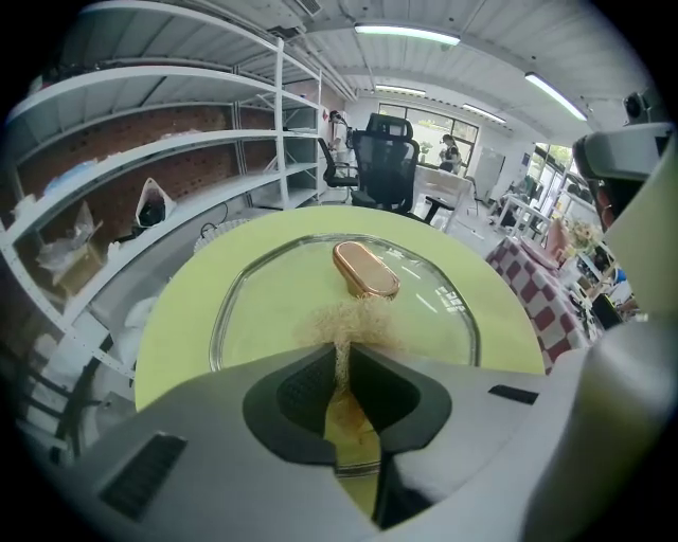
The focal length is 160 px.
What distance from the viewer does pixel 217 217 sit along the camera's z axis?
4.826ft

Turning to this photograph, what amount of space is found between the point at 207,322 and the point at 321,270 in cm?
16.2

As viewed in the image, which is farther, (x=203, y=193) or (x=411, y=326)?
(x=203, y=193)

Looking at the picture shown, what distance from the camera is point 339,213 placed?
0.388 meters

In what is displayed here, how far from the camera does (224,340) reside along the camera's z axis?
5.40 inches

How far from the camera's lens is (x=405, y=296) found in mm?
199

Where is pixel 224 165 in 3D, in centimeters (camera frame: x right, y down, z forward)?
(-127.9, -111.2, 137.2)

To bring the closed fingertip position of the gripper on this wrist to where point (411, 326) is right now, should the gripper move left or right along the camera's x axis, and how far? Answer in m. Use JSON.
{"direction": "right", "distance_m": 0.073}

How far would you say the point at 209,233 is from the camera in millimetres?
923

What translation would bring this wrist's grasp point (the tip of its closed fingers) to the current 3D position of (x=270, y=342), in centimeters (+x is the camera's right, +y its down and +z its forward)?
(-7.8, 2.4, 3.6)

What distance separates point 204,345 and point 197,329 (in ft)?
0.087

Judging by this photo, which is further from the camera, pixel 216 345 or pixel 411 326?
pixel 411 326

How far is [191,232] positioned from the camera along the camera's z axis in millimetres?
1228

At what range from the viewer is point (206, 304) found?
0.553 ft

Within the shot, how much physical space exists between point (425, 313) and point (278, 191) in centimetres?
277.9

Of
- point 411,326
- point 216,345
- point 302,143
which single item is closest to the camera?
point 216,345

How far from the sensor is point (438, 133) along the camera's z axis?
379.6 cm

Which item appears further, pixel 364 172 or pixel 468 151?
pixel 468 151

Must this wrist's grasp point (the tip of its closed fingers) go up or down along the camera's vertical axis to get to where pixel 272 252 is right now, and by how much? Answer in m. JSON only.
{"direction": "up", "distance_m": 0.075}

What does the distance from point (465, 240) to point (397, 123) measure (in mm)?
1990

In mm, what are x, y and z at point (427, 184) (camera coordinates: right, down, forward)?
(901, -838, 1429)

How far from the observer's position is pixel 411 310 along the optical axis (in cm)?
18.3

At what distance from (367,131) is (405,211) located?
2.151 ft

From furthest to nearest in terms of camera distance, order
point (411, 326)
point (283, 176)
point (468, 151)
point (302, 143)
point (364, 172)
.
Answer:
point (468, 151)
point (302, 143)
point (283, 176)
point (364, 172)
point (411, 326)

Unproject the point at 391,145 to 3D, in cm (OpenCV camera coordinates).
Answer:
(36.0, -84.3, 93.8)

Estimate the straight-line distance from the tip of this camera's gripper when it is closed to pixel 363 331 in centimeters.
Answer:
1.1

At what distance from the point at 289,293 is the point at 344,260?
96 mm
